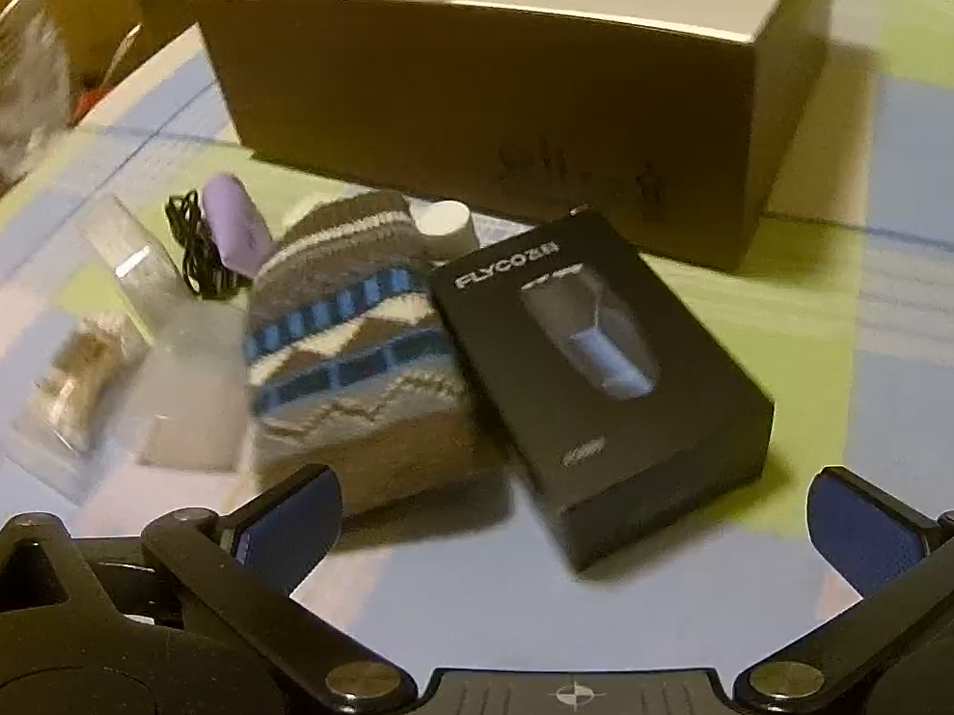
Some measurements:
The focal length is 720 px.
To slide the shaver box at (x=626, y=413) away from the centre of the photo, which side of it should you push on, right or left? Answer: Left.
Rotate the picture 90 degrees clockwise: which edge, bottom or top, is the shaver box at (x=626, y=413) now closer to? Answer: Bottom.
